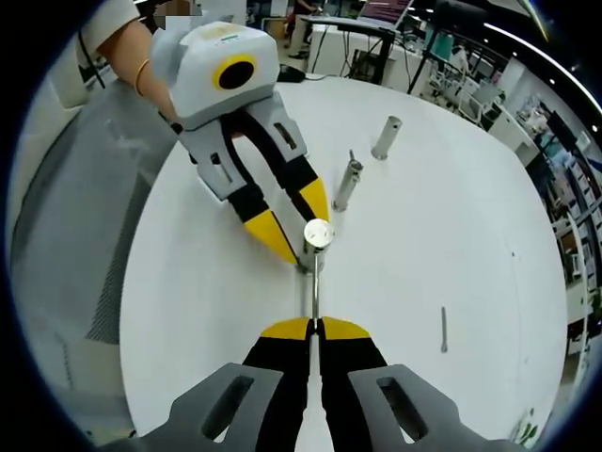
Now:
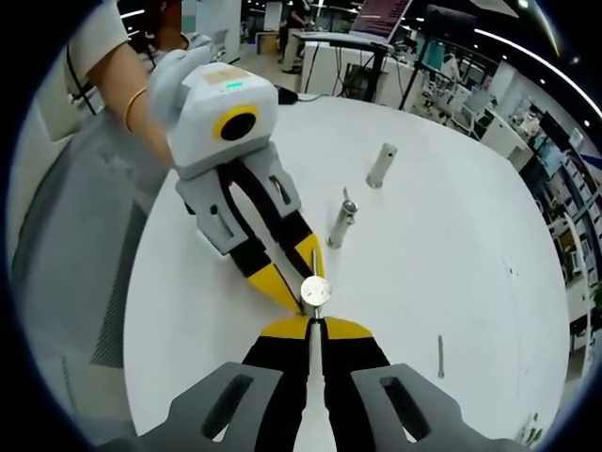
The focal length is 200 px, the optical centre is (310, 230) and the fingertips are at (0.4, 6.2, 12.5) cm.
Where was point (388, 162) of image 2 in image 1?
[393, 134]
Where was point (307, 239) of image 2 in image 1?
[312, 184]
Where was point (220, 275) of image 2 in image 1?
[222, 234]
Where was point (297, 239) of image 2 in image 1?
[302, 183]
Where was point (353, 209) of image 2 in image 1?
[358, 167]
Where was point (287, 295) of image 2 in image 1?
[286, 248]
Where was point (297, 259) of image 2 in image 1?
[301, 202]
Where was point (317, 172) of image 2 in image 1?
[323, 142]
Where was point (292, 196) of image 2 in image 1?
[297, 141]
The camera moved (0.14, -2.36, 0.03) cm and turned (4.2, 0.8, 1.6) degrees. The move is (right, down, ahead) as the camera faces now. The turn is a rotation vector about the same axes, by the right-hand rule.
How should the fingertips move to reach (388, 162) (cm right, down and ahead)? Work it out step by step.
In image 1: (393, 134)
Lens distortion: too large to triangulate
Depth ≈ 22.7 cm
Right of the camera ≈ 9.7 cm
Down from the camera ≈ -8.5 cm
Offset = (right, down, depth) - fingertips = (9.7, -8.5, 22.7) - (0.4, 6.2, 12.5) = (9.3, -14.7, 10.2) cm
Between the fingers? no
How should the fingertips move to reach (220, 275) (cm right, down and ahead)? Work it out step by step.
In image 1: (222, 234)
Lens distortion: too large to triangulate
Depth ≈ 17.9 cm
Right of the camera ≈ -8.9 cm
Down from the camera ≈ 4.4 cm
Offset = (right, down, depth) - fingertips = (-8.9, 4.4, 17.9) - (0.4, 6.2, 12.5) = (-9.3, -1.8, 5.4) cm
Between the fingers? no
